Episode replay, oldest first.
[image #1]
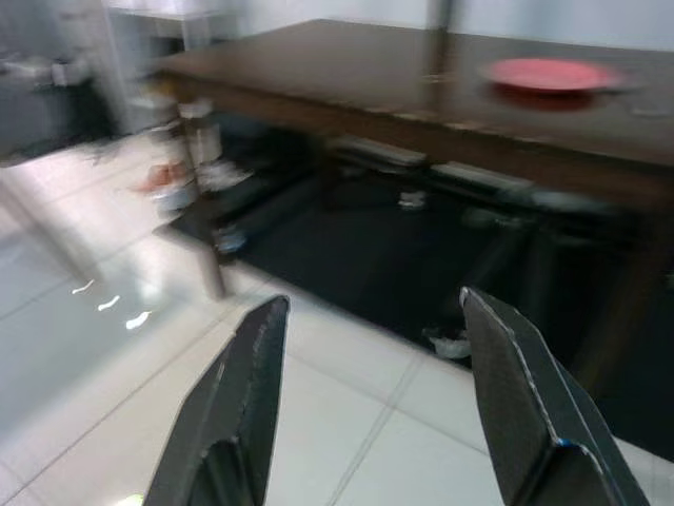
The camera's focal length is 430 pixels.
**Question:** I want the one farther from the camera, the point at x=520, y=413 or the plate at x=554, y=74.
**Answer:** The plate at x=554, y=74.

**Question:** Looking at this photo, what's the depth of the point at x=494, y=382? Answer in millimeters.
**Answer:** 87 millimeters.

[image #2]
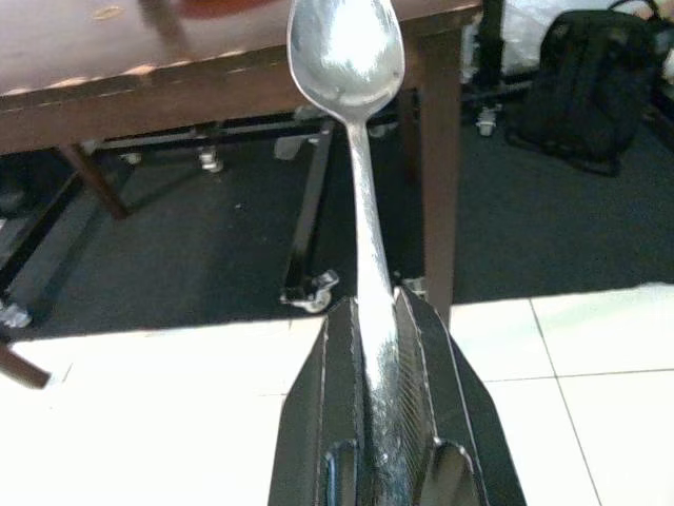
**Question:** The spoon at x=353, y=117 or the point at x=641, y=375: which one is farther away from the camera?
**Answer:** The point at x=641, y=375.

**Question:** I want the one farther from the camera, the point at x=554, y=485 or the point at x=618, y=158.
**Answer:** The point at x=618, y=158.

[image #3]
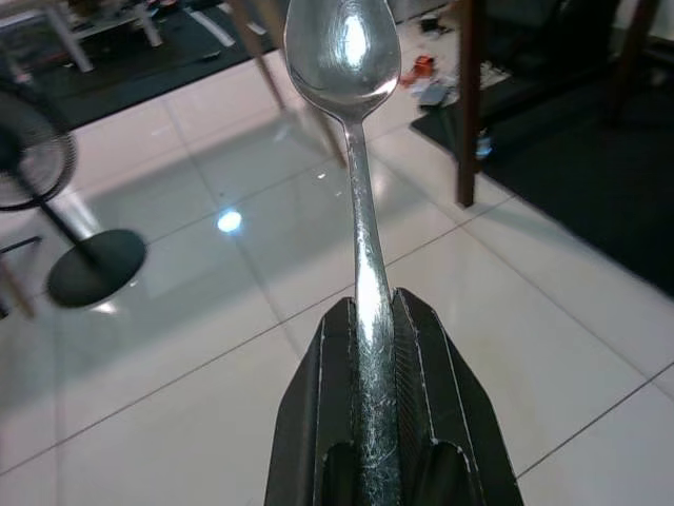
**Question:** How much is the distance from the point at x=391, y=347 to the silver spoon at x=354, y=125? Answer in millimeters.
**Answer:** 77 millimeters.

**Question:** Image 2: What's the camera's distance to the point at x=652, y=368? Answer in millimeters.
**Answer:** 776 millimeters.

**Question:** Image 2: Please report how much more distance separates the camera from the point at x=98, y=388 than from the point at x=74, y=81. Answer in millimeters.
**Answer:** 527 millimeters.

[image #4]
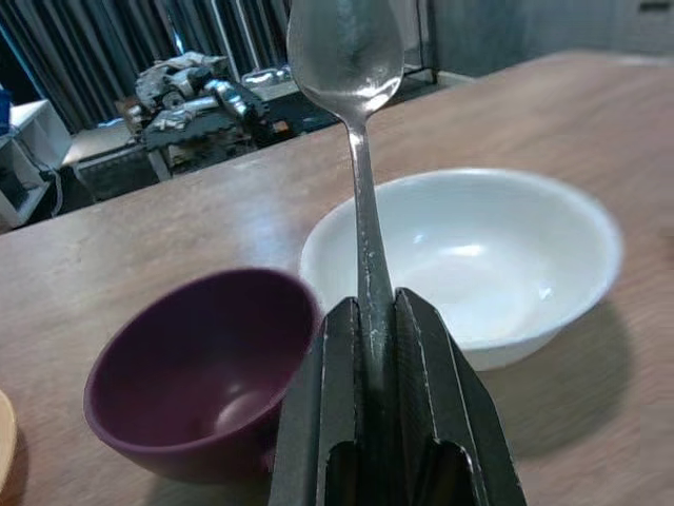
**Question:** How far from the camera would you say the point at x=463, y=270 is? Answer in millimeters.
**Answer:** 252 millimeters.

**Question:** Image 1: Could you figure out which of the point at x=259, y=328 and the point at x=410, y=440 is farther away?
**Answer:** The point at x=410, y=440.

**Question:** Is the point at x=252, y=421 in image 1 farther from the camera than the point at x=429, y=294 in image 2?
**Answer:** No.

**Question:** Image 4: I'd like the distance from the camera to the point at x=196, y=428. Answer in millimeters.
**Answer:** 200 millimeters.

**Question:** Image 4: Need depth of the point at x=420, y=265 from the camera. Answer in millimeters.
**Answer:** 261 millimeters.

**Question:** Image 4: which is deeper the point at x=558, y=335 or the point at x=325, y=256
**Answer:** The point at x=325, y=256.

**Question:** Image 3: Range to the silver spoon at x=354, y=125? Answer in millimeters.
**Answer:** 136 millimeters.

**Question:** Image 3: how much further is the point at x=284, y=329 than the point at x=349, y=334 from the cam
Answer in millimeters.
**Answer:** 902 millimeters.

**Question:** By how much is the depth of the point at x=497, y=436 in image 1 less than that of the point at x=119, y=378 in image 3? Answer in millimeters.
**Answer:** 894 millimeters.

